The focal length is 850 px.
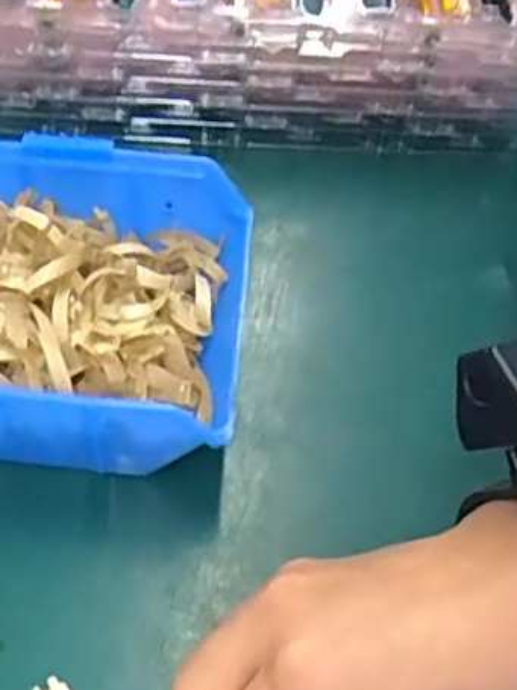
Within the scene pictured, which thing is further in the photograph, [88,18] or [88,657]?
[88,18]

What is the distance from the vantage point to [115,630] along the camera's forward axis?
29.5 centimetres

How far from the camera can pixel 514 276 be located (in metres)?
0.412

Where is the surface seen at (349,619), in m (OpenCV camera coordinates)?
(0.024, 0.075, 0.231)

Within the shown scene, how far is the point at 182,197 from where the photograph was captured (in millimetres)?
361

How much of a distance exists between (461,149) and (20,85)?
0.753ft

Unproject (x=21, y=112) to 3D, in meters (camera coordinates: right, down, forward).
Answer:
(-0.122, -0.119, 0.431)

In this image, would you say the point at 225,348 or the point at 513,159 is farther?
the point at 513,159

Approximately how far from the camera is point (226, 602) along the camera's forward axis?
0.307 m

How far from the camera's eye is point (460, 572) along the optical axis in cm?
24.5

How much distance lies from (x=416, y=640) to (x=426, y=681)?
0.010 metres

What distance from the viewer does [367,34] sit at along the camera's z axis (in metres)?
0.419

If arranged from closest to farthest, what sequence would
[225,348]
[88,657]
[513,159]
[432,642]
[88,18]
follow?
[432,642], [88,657], [225,348], [88,18], [513,159]

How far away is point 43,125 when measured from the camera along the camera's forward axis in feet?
1.439

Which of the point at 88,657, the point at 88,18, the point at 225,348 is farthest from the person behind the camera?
the point at 88,18

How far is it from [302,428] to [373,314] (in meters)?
0.074

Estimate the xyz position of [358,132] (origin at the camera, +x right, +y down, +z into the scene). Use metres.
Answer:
(0.050, -0.109, 0.452)

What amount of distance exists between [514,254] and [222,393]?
182 mm

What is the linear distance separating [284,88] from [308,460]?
19.4cm

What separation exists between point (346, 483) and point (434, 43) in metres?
0.219

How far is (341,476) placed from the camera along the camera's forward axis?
343 mm

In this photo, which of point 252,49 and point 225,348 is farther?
point 252,49

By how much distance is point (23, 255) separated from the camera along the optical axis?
1.088 feet
